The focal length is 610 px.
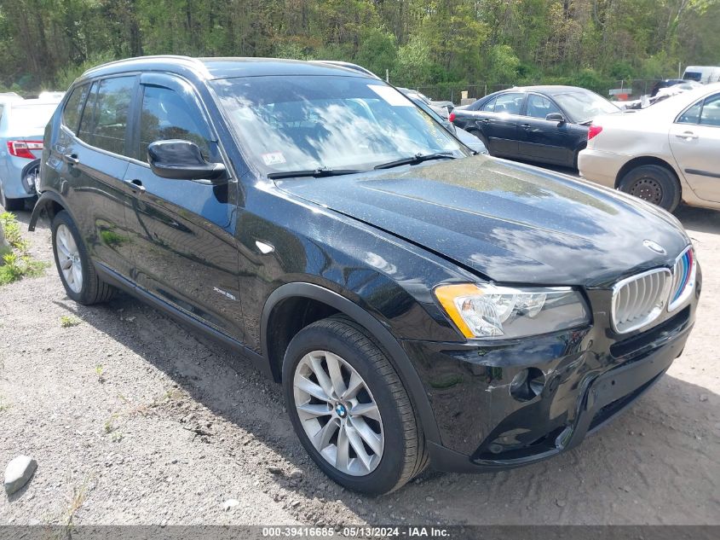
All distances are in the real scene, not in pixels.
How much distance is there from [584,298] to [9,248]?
19.8ft

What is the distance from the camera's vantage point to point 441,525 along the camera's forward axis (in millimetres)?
2635

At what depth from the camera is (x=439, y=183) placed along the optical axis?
3162 millimetres

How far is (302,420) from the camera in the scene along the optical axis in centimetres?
296

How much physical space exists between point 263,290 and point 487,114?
29.2 feet

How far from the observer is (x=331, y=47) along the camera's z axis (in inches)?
1423

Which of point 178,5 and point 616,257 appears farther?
point 178,5

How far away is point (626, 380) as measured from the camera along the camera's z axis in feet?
8.20

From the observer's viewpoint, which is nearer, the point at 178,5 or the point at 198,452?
the point at 198,452

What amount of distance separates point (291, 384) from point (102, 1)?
41.1 meters

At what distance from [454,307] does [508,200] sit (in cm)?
93

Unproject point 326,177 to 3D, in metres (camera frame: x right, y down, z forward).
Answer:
(-0.17, -0.47, 3.15)

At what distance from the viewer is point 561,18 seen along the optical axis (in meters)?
44.6

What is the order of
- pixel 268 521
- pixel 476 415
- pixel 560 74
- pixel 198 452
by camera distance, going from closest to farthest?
pixel 476 415
pixel 268 521
pixel 198 452
pixel 560 74

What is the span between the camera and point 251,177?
10.1 ft

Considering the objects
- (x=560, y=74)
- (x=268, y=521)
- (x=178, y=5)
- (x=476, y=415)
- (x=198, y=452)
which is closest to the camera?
(x=476, y=415)

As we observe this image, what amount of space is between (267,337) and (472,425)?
1.16m

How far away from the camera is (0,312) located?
5121 millimetres

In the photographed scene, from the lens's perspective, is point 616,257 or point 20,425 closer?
point 616,257

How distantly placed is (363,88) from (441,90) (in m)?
31.3

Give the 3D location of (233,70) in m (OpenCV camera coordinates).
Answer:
(-0.75, -1.18, 3.63)

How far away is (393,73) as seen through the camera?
35531mm

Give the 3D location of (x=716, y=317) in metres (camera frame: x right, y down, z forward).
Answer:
(2.54, 0.34, 4.39)
